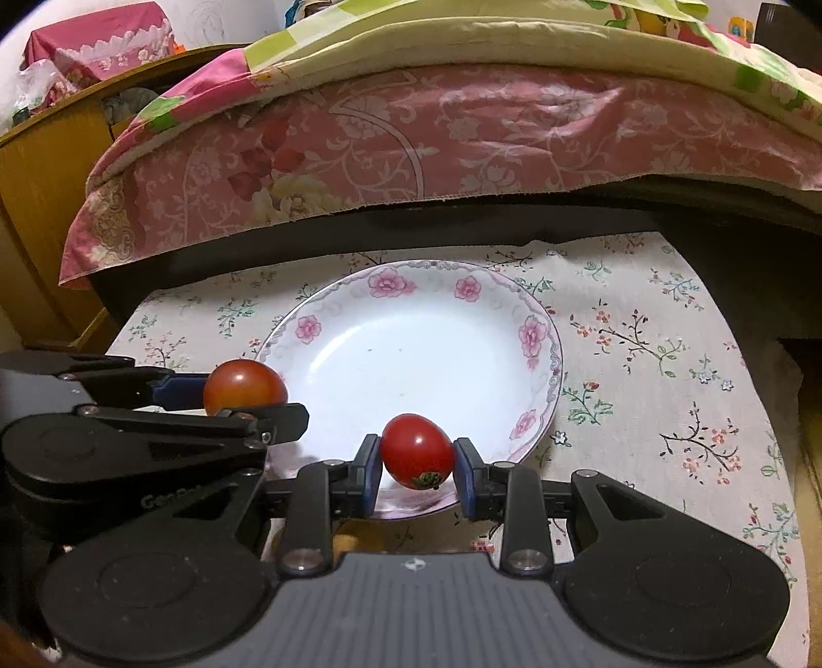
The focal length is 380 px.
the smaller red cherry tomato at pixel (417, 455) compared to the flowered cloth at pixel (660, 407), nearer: smaller red cherry tomato
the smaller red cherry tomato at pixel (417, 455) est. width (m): 0.029
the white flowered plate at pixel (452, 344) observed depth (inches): 9.4
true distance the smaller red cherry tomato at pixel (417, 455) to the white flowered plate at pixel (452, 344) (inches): 4.7
